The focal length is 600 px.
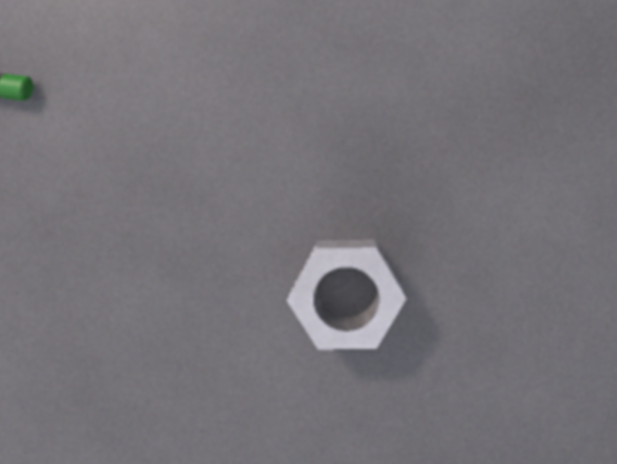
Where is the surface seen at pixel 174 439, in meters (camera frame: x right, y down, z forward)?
(-0.062, 0.093, 0.255)

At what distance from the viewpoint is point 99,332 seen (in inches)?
9.88

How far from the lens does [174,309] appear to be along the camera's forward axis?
247mm

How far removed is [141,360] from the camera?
0.824 feet

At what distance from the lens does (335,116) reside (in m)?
0.231

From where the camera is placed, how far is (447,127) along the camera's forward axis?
228 mm

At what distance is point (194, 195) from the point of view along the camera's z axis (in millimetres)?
239

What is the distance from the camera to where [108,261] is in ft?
0.807

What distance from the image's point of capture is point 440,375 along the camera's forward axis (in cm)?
24.2

